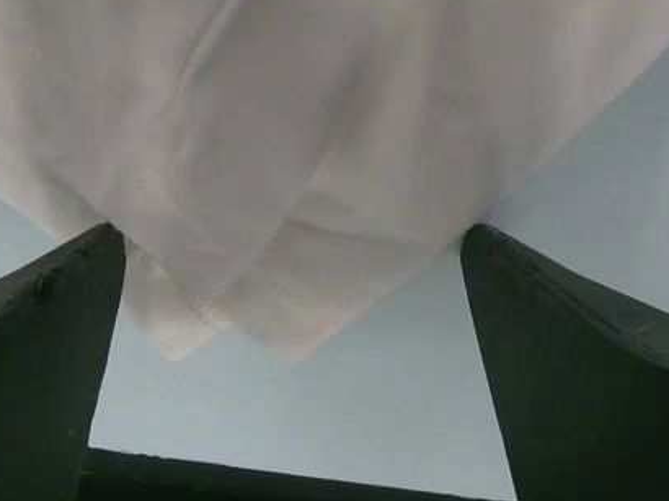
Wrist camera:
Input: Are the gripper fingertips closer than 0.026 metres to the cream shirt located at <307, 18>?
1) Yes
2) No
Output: 2
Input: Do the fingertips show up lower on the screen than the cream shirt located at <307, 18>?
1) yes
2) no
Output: 1
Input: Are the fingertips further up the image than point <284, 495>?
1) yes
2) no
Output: 1
